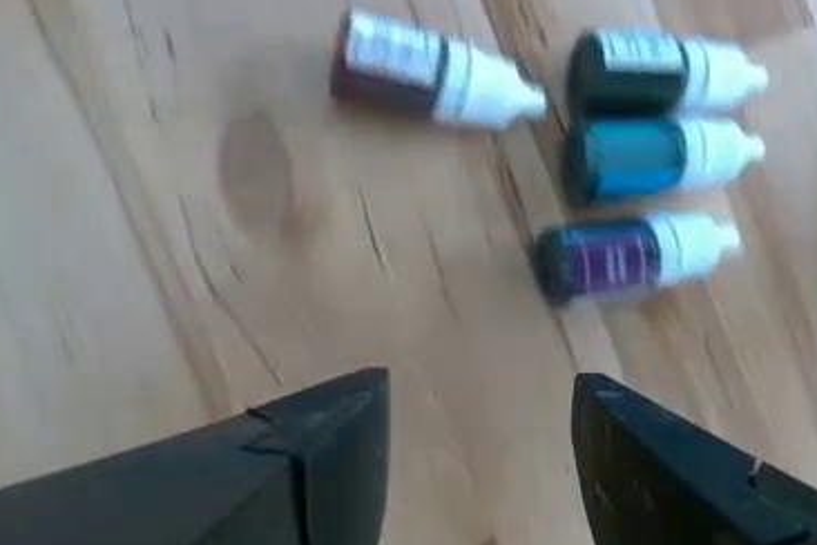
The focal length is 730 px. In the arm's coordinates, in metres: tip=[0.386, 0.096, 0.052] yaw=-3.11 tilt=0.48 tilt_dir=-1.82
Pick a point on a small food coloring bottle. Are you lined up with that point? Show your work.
Small food coloring bottle: at (644, 72)
Where the gripper would land: (432, 383)
Offset right in the image ≈ 0.046 m
Offset up in the image ≈ 0.071 m
Image right, in the arm's axes = (cos(yaw), sin(yaw)) = (cos(-3.11), sin(-3.11)) = (-1.000, -0.032)
Image up, in the arm's axes = (-sin(yaw), cos(yaw)) = (0.032, -1.000)
Move = offset right × image right + offset up × image up = 0.046 × (-1.000, -0.032) + 0.071 × (0.032, -1.000) = (-0.044, -0.072) m
Goal = tip + move = (0.386, 0.096) + (-0.044, -0.072) = (0.342, 0.024) m
Length of the move = √((-0.044)² + (-0.072)²) = 0.084 m
Lined up (within 0.02 m)? 0.084 ≥ 0.02, so no
